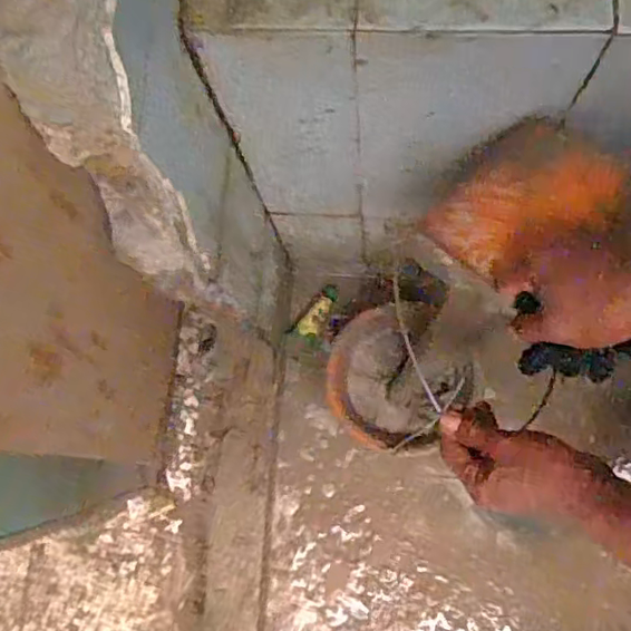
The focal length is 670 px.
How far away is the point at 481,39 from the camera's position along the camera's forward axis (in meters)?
0.530

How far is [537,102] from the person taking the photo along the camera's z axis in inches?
23.93

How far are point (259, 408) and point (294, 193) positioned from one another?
45.1cm

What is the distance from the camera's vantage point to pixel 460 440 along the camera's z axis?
562mm

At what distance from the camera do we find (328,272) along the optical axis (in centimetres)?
126.5

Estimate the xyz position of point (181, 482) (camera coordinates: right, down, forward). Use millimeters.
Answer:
(-252, 312, 1251)

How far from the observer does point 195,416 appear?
127.2 cm

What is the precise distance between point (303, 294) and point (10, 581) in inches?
29.34

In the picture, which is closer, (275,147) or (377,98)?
(377,98)

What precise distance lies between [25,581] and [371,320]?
0.785 m

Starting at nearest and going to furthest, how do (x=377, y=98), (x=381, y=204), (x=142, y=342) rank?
(x=377, y=98) < (x=381, y=204) < (x=142, y=342)

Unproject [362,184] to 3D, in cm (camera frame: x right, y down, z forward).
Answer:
(6.0, -16.5, 84.2)

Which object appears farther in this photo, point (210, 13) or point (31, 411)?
point (31, 411)

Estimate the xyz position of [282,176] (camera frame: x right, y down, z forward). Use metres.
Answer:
(-0.041, -0.172, 0.827)

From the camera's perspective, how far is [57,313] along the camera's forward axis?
1.212 m

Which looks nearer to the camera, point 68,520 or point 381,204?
point 381,204

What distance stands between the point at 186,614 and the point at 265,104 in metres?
0.939

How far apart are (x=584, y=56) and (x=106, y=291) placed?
92.3cm

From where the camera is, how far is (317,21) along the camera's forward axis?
53.0cm

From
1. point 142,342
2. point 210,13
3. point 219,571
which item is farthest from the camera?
point 142,342

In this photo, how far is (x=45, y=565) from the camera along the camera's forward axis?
3.959ft

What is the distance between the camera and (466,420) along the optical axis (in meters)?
0.564

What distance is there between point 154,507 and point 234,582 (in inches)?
9.14
